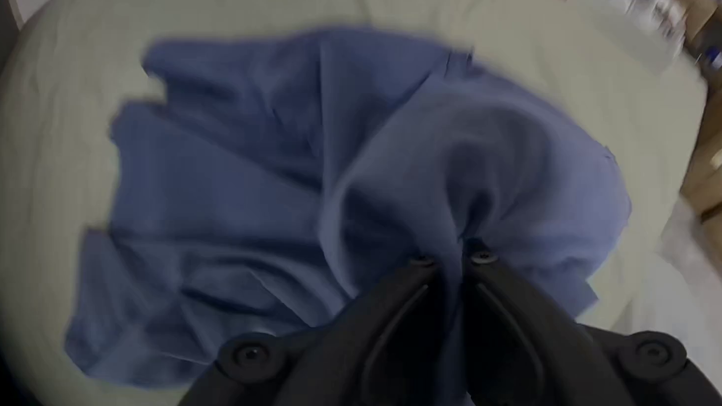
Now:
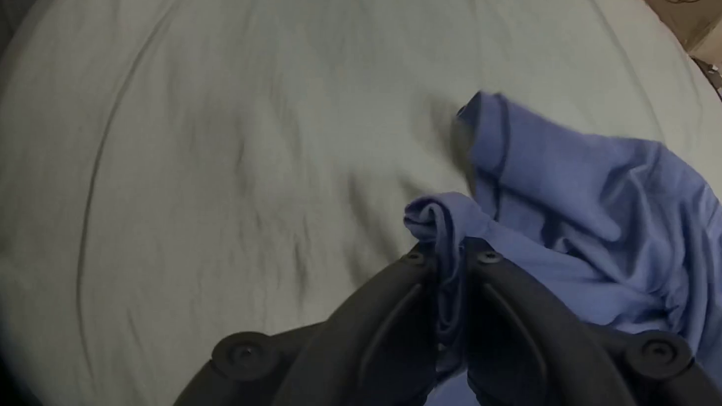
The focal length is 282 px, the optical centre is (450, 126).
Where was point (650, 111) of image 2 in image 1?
[365, 8]
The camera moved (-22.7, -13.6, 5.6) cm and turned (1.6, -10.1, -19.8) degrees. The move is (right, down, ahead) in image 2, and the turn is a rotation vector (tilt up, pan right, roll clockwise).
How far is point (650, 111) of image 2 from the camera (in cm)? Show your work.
Match in image 1: (365, 8)
Lens distortion: too large to triangulate
Estimated depth ≈ 27.4 cm
